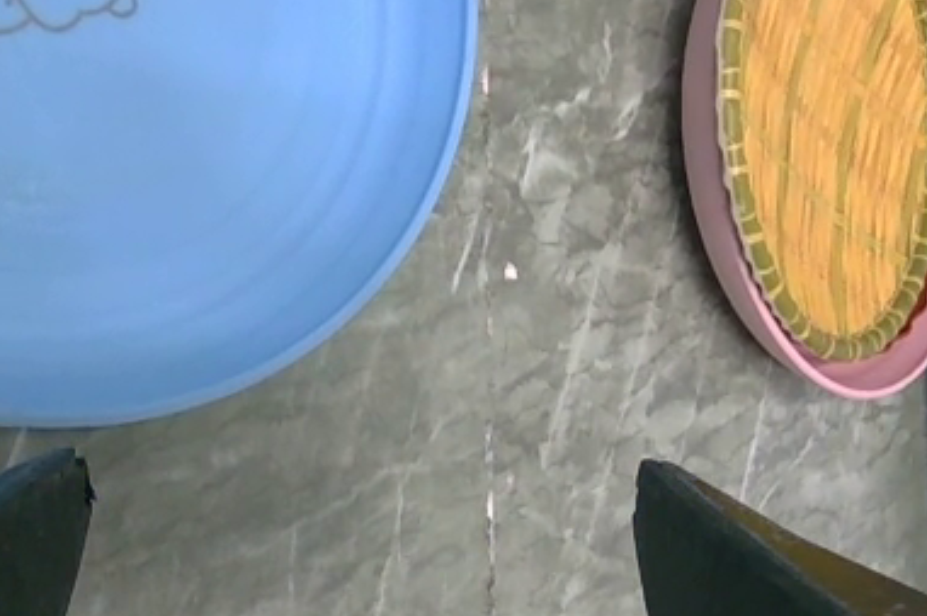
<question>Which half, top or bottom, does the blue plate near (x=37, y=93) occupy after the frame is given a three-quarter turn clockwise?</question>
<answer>bottom</answer>
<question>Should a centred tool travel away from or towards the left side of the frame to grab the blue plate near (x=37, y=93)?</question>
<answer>towards</answer>
